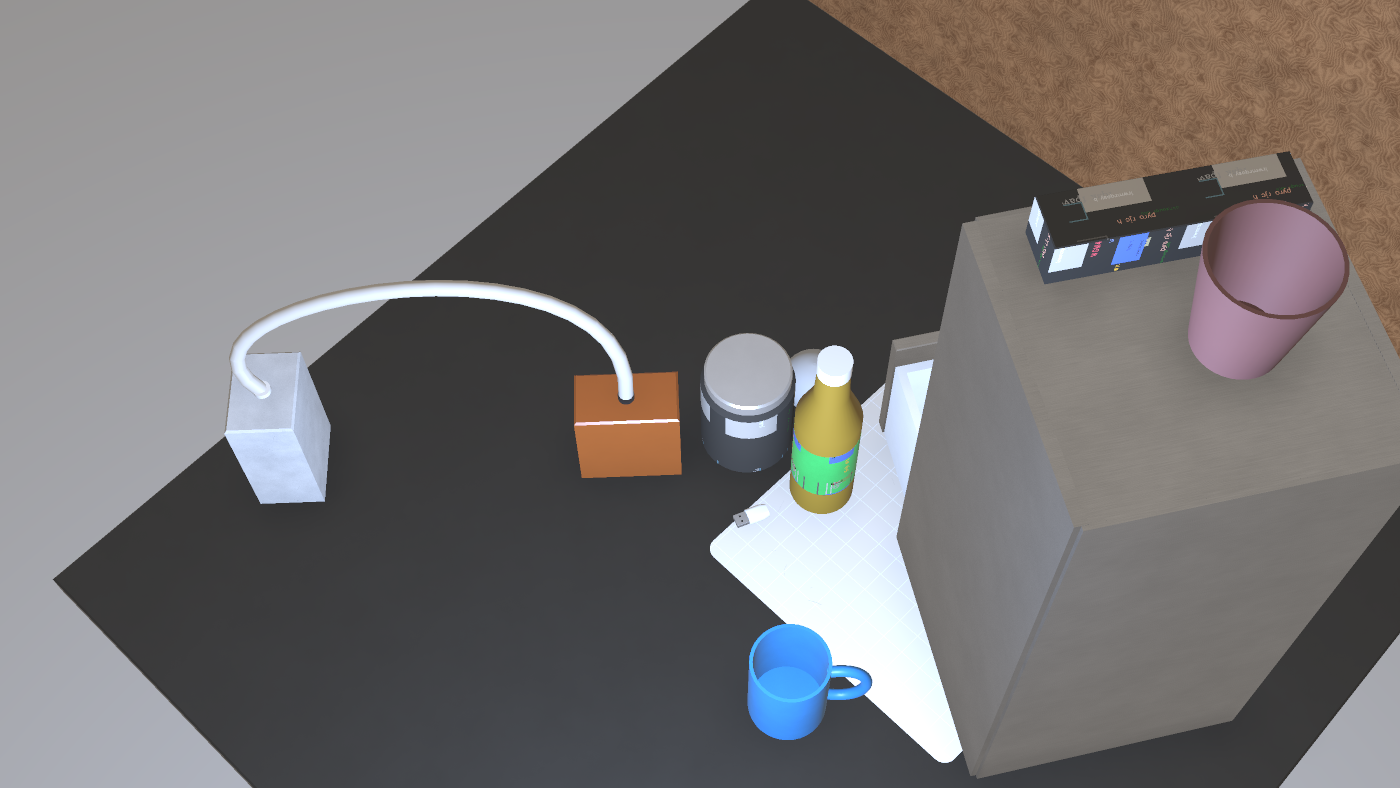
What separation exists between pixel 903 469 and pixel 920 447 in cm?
16.6

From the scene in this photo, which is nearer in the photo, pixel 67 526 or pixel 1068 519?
pixel 1068 519

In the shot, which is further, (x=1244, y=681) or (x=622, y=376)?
(x=622, y=376)

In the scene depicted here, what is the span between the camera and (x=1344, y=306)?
1.147 meters

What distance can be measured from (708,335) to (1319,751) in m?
1.205

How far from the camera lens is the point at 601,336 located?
1509 mm

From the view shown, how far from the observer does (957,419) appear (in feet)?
4.277

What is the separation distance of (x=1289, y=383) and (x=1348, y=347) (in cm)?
5.0

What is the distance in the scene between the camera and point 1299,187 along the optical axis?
45.00 inches

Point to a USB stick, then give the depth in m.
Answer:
(751, 515), 1.623 m

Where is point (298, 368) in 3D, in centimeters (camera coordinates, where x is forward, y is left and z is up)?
(155.3, 35.8, 2.3)

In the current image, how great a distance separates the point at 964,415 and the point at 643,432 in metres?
0.386

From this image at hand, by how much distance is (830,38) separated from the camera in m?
1.920

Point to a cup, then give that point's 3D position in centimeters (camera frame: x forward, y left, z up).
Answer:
(1266, 277), at (112.2, -36.5, 7.5)

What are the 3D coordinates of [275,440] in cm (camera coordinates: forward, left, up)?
(153.5, 37.4, -4.1)

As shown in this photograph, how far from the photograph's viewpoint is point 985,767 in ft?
4.862

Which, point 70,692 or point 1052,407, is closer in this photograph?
point 1052,407

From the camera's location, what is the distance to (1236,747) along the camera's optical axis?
1519 millimetres

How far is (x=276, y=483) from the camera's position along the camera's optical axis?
160.7cm
